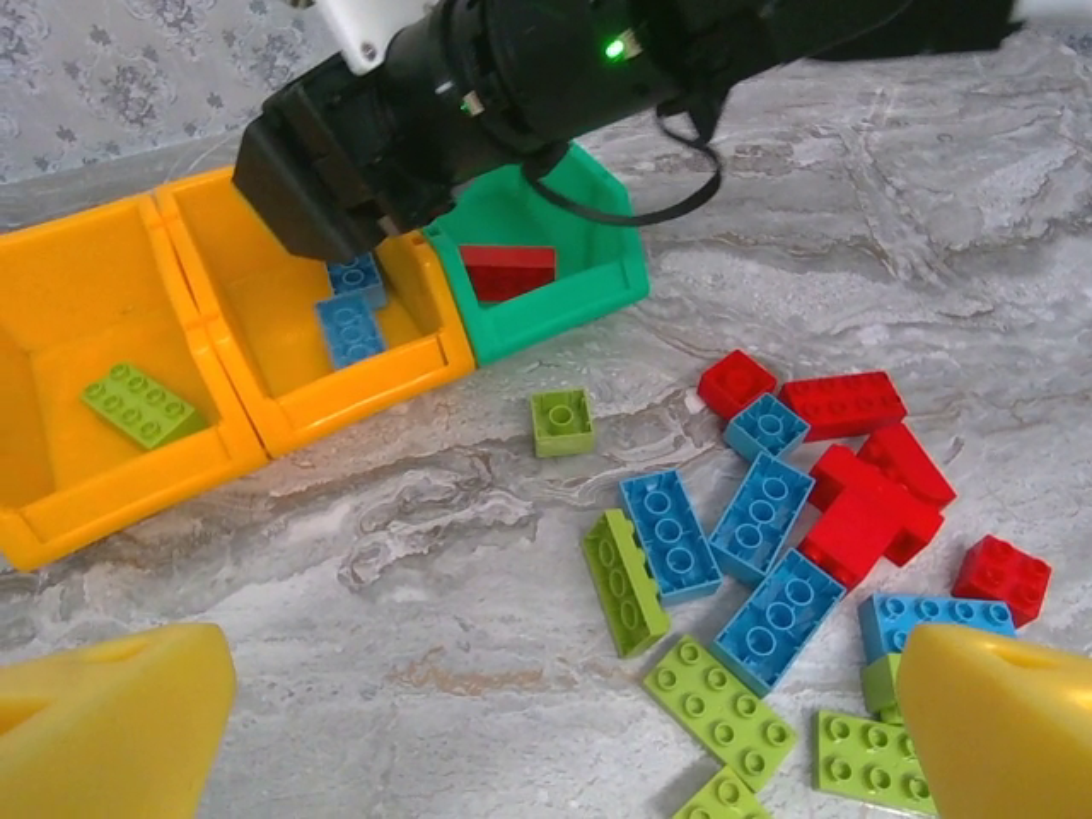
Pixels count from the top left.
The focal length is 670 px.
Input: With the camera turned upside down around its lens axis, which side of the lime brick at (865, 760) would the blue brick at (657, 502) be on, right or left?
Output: right
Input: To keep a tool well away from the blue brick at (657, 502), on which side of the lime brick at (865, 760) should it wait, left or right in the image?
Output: right
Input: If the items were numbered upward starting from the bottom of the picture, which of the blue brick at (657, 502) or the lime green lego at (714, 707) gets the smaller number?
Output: the lime green lego
